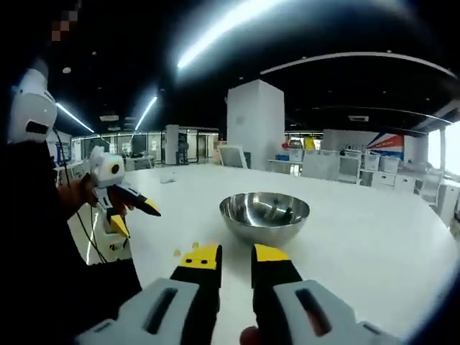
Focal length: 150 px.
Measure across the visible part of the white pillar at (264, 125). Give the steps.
Actual size ≈ 144.2 cm
Endpoints: (227, 125), (284, 125)
Size in pixels = 284 − 227 = 57 px
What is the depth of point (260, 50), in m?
2.054
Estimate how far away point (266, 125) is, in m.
3.198
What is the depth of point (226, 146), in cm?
172.0
